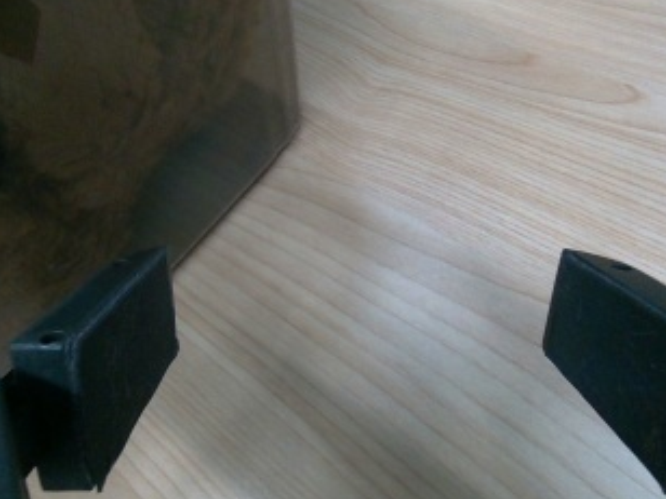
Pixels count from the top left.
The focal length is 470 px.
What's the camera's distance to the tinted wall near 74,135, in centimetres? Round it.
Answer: About 11cm.
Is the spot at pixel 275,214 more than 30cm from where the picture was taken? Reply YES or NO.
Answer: NO.
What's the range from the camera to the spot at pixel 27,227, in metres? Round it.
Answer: Approximately 0.11m.
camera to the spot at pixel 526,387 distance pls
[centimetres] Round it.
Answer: The camera is 13cm from the spot at pixel 526,387.
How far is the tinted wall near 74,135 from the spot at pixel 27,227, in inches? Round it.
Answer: About 1in, straight-line.
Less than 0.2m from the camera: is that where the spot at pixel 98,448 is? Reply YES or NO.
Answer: YES.
